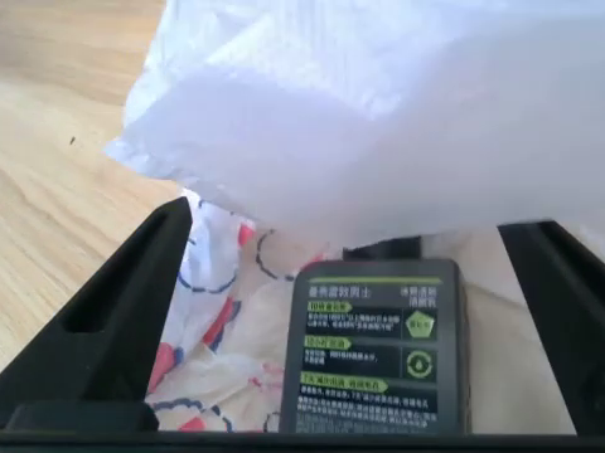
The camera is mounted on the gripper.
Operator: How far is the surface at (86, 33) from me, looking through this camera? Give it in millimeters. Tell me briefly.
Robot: The estimated depth of the surface at (86, 33) from the camera is 423 millimeters.
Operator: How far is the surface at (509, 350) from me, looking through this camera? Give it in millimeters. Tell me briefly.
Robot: The estimated depth of the surface at (509, 350) from the camera is 164 millimeters.
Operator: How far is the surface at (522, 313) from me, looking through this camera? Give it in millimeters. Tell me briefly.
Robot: The estimated depth of the surface at (522, 313) from the camera is 166 millimeters.
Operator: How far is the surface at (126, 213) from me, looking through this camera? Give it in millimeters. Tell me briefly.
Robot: The estimated depth of the surface at (126, 213) from the camera is 288 millimeters.
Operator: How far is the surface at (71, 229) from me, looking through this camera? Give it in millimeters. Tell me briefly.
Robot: The estimated depth of the surface at (71, 229) from the camera is 306 millimeters.
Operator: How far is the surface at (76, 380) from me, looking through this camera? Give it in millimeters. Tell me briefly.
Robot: The estimated depth of the surface at (76, 380) from the camera is 68 millimeters.
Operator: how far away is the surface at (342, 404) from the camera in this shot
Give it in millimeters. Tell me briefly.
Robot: The distance from the camera to the surface at (342, 404) is 142 millimeters.
